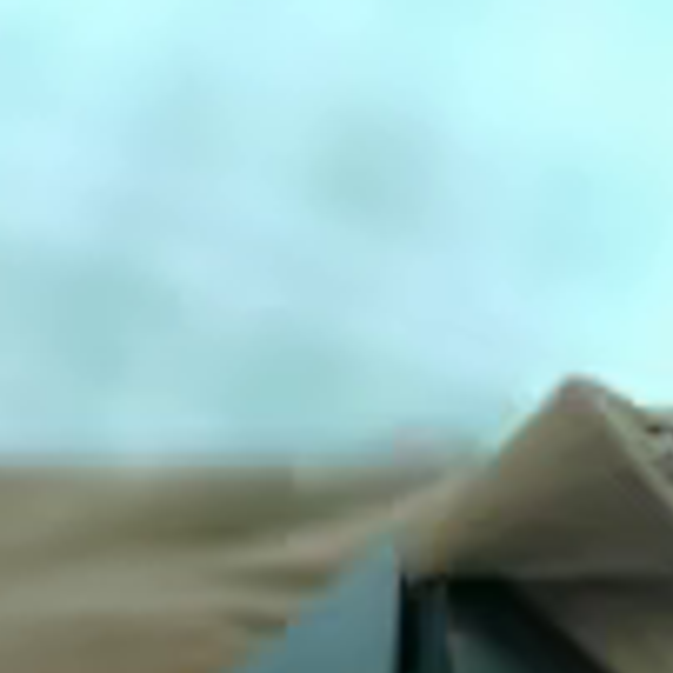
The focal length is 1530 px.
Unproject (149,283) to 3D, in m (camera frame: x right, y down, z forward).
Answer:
(-0.061, -0.018, 0.507)

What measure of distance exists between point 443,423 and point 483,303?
3.8cm

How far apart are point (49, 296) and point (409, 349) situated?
13.5cm

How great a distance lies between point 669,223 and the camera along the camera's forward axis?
43.6 cm

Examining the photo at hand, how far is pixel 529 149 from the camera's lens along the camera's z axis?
45.8 centimetres

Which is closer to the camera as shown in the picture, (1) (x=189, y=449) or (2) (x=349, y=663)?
(2) (x=349, y=663)

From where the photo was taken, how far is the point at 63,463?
50.8 cm

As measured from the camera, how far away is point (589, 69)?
45.5 centimetres

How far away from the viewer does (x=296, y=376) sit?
1.571ft

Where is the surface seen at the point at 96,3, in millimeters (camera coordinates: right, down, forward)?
(-84, -117, 535)

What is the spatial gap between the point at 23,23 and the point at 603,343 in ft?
0.81

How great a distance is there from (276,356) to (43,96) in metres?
0.14

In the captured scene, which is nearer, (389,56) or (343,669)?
(343,669)

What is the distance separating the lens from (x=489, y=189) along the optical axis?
0.46 m

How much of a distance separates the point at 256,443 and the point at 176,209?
0.08m

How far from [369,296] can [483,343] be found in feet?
0.13

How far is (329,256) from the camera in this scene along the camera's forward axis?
18.93 inches

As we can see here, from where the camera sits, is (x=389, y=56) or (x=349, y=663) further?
(x=389, y=56)

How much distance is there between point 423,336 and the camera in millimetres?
462

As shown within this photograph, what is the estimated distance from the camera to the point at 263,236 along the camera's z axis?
49.2 centimetres

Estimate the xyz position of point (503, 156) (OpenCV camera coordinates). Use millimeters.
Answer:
(51, -55, 462)
